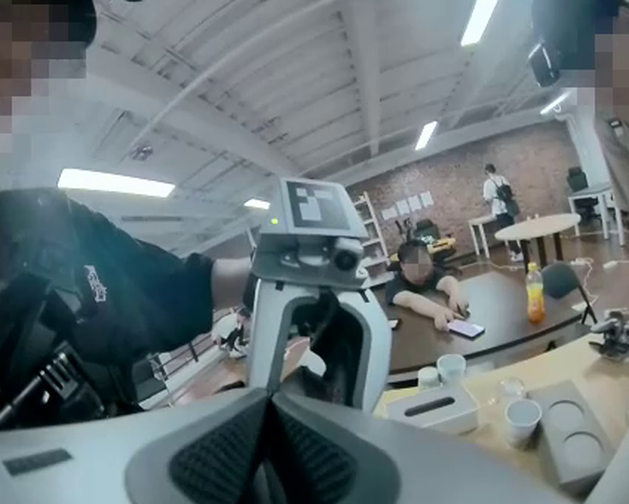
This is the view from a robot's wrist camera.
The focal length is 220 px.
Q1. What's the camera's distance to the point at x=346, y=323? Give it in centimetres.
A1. 18.9 centimetres

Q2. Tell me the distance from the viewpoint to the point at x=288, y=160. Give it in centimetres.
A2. 391.9 centimetres

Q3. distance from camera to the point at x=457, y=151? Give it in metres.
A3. 4.274 metres

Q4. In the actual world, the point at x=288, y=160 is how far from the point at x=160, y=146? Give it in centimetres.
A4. 222.3 centimetres

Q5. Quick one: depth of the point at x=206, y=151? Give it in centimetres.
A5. 276.3 centimetres

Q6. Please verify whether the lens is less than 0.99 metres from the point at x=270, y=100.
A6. Nope

